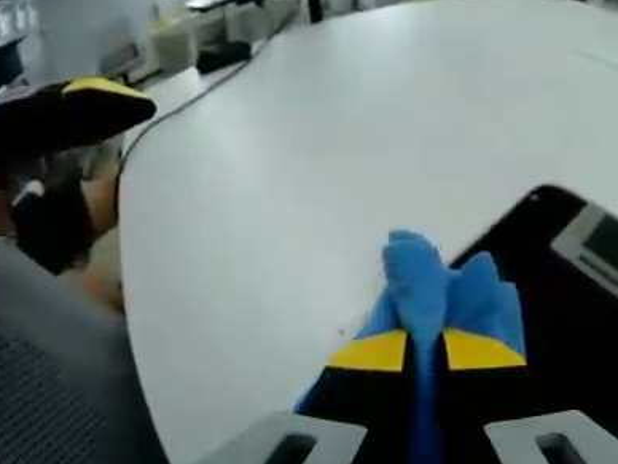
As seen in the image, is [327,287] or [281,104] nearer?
[327,287]

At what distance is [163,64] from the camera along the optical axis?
222.2 centimetres

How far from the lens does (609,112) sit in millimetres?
198

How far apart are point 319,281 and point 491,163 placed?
0.444 ft

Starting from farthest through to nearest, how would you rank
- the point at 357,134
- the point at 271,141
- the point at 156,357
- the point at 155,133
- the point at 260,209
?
the point at 155,133
the point at 271,141
the point at 357,134
the point at 260,209
the point at 156,357

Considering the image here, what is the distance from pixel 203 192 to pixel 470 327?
208 millimetres

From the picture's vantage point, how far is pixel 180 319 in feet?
0.570

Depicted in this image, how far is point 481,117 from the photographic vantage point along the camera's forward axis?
23.3 centimetres

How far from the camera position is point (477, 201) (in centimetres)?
17.6

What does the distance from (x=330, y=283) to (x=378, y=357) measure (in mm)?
80

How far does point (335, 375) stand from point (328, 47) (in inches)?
18.71

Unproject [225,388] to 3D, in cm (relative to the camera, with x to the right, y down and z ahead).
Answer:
(-4.2, 7.1, 14.1)

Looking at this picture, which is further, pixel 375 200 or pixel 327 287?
pixel 375 200

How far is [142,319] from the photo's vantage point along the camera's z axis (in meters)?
0.180

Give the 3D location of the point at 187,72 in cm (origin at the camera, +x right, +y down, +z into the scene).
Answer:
(-23.6, -26.6, 53.1)

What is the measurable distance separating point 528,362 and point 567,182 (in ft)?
0.421

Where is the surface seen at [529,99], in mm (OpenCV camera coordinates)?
(194, -118, 237)

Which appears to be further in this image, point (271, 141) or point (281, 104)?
point (281, 104)

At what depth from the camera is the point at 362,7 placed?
4173 millimetres

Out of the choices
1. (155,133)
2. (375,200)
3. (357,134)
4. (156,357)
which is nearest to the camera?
(156,357)

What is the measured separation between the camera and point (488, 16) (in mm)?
465

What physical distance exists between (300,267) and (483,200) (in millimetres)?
111

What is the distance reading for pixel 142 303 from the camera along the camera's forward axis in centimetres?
18.8
